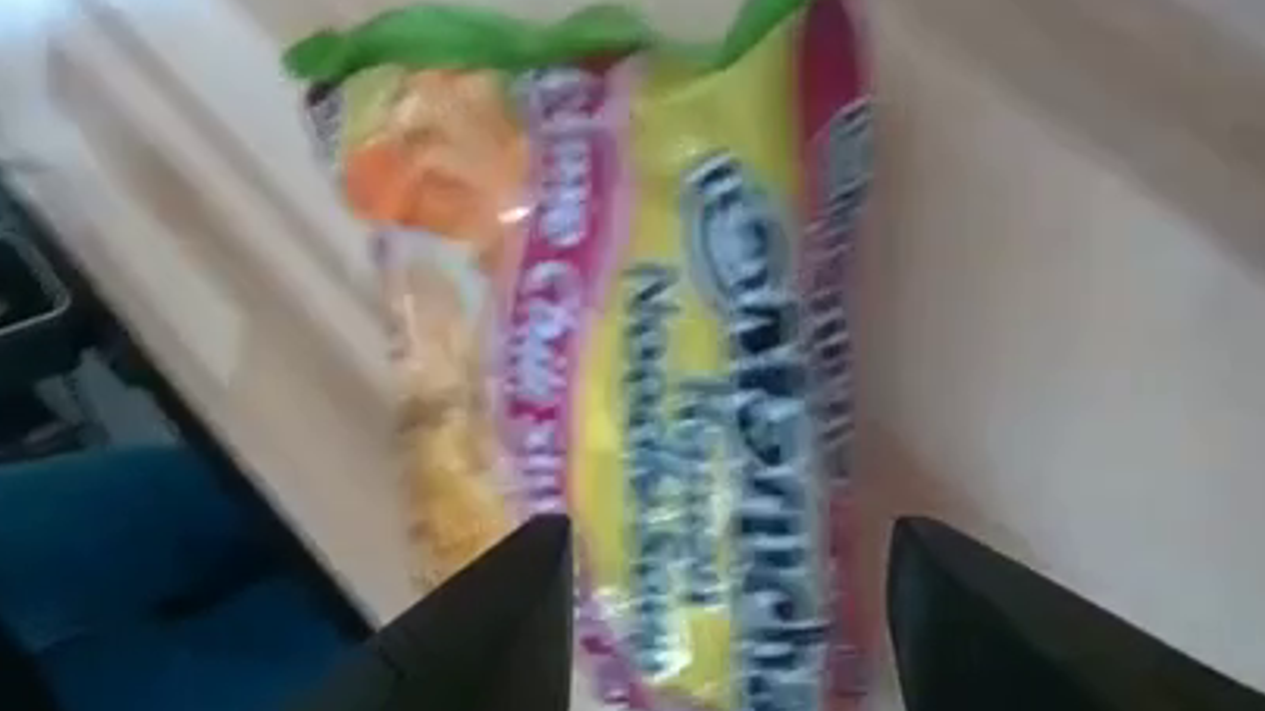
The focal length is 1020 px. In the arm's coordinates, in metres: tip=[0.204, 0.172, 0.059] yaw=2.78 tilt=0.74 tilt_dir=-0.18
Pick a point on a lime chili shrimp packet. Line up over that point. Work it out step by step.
Lime chili shrimp packet: at (605, 176)
Spot straight below the gripper: (1010, 355)
Gap right in the image ≈ -0.049 m
Gap up in the image ≈ 0.026 m
Image right, in the arm's axes = (cos(yaw), sin(yaw)) = (cos(2.78), sin(2.78)) = (-0.935, 0.354)
Image up, in the arm's axes = (-sin(yaw), cos(yaw)) = (-0.354, -0.935)
Move = gap right × image right + gap up × image up = -0.049 × (-0.935, 0.354) + 0.026 × (-0.354, -0.935) = (0.037, -0.042) m
Goal = tip + move = (0.204, 0.172) + (0.037, -0.042) = (0.241, 0.130) m
Distance to move = √(0.037² + (-0.042)²) = 0.056 m
Lined up to begin with (within 0.02 m)? 0.056 ≥ 0.02, so no
